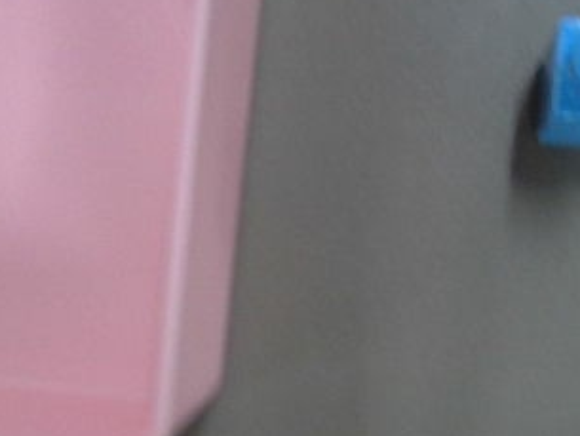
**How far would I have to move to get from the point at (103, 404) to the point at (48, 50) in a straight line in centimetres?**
13.5

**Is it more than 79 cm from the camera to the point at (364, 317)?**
nope

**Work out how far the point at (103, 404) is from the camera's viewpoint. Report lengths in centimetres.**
32.3

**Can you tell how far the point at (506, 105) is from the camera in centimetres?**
32.1

